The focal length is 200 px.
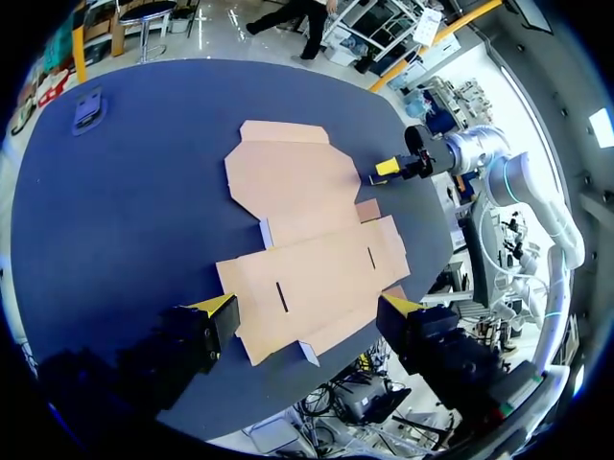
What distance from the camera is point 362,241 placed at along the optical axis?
14.42 inches

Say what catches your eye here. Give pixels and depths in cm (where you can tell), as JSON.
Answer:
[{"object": "worktop", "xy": [125, 211]}, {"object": "flat box", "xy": [307, 259], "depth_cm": 29.9}]

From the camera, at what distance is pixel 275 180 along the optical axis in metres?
0.31

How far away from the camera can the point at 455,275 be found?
1.67m

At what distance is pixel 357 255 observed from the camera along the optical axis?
351 millimetres

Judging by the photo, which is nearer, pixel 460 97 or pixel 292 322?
pixel 292 322

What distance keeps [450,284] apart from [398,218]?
64.82 inches

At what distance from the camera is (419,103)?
2.72 meters

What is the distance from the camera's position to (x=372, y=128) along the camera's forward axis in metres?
0.52

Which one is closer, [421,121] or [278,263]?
[278,263]

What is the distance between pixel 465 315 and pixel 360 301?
77.29 inches

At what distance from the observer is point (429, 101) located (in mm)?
2843

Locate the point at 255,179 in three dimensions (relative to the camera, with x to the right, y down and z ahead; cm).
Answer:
(-7.9, -6.7, 28.8)

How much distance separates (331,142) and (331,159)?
5.1 centimetres

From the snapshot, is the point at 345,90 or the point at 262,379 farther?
the point at 345,90

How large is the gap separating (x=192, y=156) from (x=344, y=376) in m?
1.27

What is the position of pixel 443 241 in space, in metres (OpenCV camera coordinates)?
(0.460, 0.059, 0.579)

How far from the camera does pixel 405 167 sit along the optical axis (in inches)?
14.05
